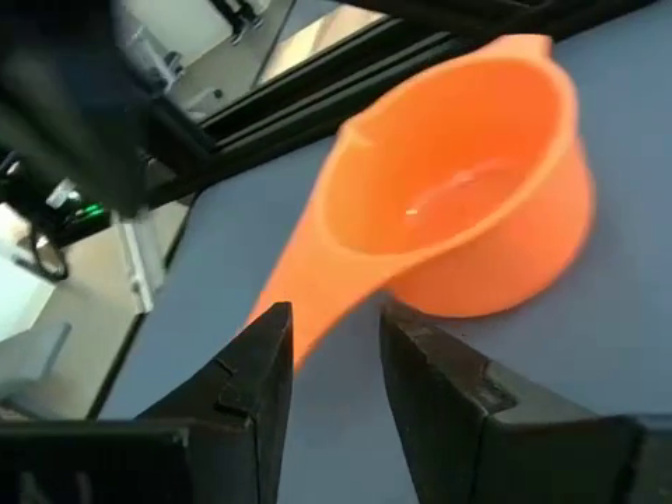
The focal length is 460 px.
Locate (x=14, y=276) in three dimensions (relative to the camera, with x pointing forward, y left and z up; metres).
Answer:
(2.005, 1.495, -0.115)

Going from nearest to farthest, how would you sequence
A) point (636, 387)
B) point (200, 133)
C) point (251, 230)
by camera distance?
point (636, 387), point (251, 230), point (200, 133)

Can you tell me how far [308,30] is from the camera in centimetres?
41.4

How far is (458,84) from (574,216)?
0.055 meters

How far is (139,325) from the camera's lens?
0.281 metres

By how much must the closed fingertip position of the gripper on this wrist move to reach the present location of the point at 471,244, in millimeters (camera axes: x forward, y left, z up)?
(9, -32, 21)

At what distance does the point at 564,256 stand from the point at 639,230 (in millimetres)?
24

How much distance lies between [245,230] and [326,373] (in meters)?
0.122

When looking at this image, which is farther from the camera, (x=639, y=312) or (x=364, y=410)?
(x=364, y=410)

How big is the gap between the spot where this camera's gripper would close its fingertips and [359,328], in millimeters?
71

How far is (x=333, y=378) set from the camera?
17.3cm

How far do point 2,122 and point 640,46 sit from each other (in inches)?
8.77

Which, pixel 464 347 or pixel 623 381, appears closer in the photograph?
pixel 464 347

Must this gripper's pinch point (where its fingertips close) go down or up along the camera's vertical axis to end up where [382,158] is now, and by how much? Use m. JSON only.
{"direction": "up", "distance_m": 0.053}

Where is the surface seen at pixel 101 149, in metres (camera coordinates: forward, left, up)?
(0.137, 0.073, 0.032)

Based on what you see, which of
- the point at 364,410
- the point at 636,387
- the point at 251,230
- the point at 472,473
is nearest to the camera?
the point at 472,473

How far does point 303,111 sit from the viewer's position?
0.274 metres

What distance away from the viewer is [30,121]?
5.31 inches

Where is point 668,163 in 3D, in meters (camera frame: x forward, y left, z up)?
(0.148, -0.101, 0.027)

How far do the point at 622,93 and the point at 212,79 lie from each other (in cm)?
380.5

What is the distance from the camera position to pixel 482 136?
0.527 feet

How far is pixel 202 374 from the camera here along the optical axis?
70 mm

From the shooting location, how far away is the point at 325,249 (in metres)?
0.139

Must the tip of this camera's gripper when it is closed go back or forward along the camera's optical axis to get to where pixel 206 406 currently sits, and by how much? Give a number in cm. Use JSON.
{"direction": "back", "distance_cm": 4.9}

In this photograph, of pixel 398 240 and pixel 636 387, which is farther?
pixel 398 240

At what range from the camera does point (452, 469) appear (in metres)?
0.073

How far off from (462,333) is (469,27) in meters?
0.141
